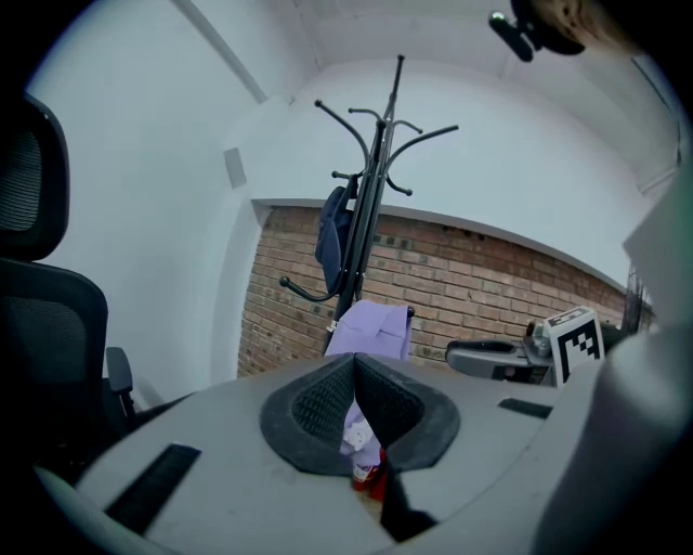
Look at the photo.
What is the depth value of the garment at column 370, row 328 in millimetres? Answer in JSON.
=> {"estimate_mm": 267}
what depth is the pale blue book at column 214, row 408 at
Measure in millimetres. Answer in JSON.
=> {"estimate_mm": null}
